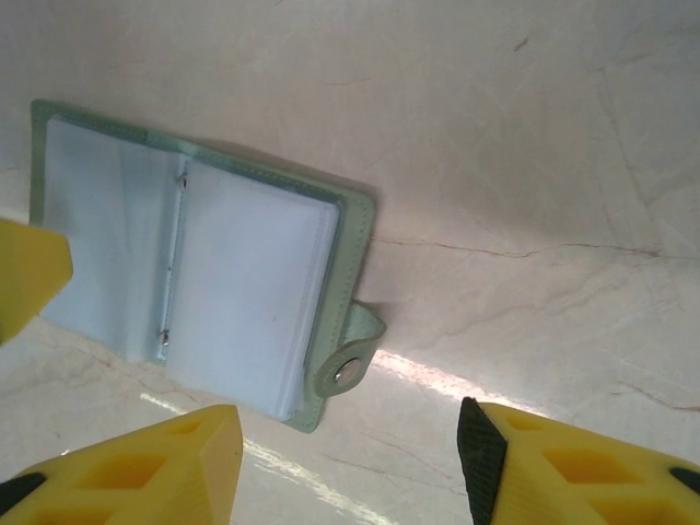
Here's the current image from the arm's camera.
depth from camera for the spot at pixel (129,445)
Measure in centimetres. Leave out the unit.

7.1

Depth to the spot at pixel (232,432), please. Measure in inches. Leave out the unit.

3.4

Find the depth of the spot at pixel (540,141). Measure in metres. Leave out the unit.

0.134

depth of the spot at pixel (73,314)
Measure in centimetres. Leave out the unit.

21.4

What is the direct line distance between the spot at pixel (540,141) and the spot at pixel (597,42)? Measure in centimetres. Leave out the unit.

3.1

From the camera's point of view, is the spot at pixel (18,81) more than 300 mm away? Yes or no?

No.

